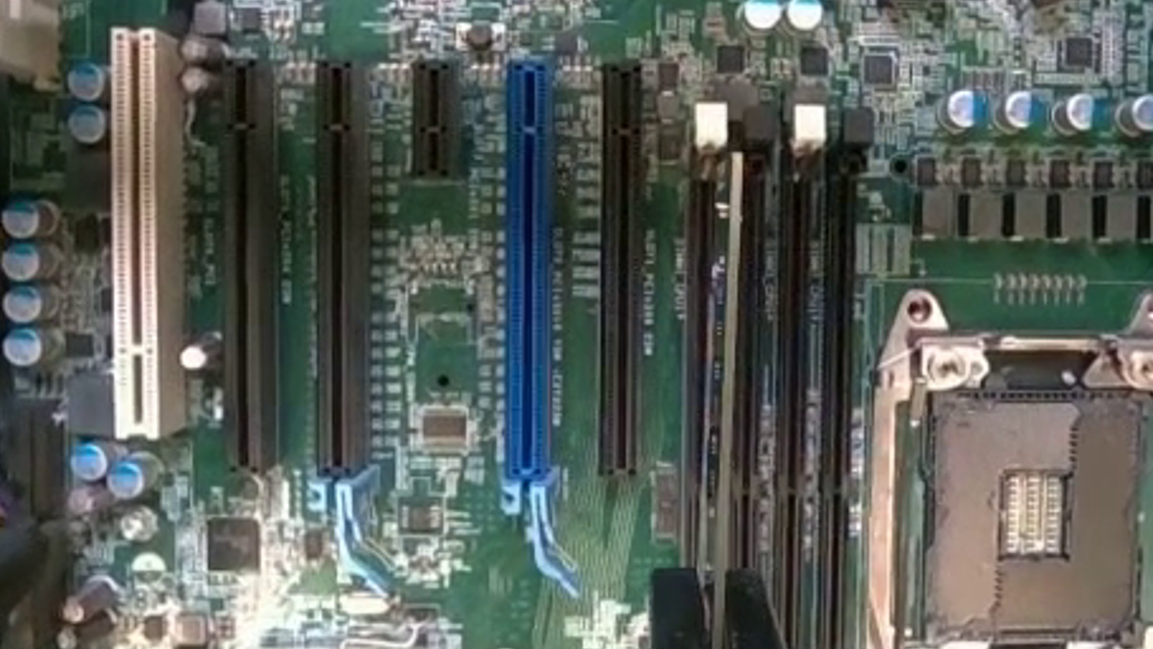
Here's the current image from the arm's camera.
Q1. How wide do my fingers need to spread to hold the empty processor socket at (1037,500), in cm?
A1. ~4.9 cm.

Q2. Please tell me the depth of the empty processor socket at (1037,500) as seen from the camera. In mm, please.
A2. ~229 mm.

